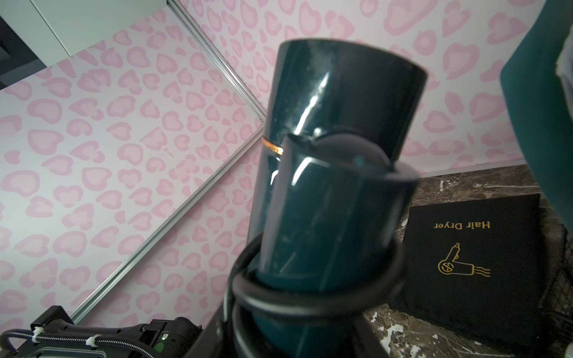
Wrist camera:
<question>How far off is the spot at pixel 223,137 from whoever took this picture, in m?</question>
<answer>0.814 m.</answer>
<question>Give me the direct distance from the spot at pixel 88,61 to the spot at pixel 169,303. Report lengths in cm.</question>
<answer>77.9 cm.</answer>
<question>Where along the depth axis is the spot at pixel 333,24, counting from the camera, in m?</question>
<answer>0.496 m.</answer>
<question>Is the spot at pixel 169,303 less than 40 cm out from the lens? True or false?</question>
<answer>False.</answer>
